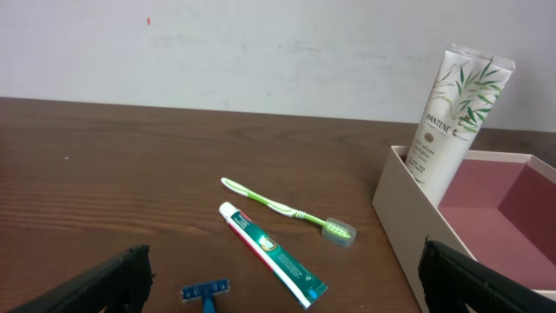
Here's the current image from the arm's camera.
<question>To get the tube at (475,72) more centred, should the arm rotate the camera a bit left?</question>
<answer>no</answer>
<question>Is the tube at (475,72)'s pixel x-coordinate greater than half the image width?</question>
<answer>yes</answer>
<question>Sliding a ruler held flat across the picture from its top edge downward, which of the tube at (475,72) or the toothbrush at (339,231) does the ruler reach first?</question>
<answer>the tube</answer>
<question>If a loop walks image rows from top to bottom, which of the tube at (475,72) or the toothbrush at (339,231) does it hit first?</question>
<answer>the tube</answer>
